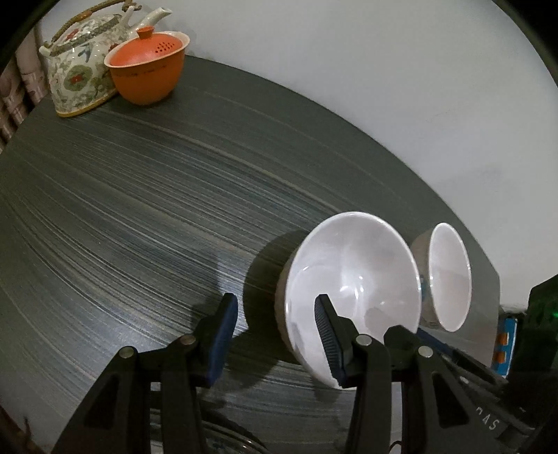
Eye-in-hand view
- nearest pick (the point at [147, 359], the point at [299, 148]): point at [147, 359]
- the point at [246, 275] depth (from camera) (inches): 6.1
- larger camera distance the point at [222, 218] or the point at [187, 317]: point at [222, 218]
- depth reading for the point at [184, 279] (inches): 5.5
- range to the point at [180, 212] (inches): 5.9
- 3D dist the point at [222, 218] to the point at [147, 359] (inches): 4.5
